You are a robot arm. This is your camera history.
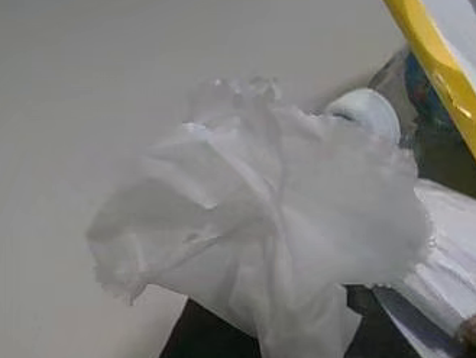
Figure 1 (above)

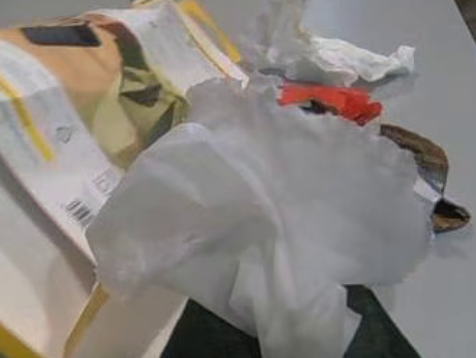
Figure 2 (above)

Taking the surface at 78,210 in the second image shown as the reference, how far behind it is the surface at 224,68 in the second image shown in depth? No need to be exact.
Roughly 104 mm farther from the camera.
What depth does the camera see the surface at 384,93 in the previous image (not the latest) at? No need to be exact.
Approximately 236 mm.
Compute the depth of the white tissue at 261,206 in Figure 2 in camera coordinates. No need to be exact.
Estimated at 77 mm.
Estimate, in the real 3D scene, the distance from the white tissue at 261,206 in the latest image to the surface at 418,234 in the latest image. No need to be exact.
approx 26 mm
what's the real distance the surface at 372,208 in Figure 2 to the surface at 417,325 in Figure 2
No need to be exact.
About 128 mm apart.
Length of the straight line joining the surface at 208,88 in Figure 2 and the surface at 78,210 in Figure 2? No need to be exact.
Around 103 mm.
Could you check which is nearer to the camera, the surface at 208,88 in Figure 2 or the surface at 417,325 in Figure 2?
The surface at 208,88 in Figure 2 sits closer.
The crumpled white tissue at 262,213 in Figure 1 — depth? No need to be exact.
It's about 70 mm away.
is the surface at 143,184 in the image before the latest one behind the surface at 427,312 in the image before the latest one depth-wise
no
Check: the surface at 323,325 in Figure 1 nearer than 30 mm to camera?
no
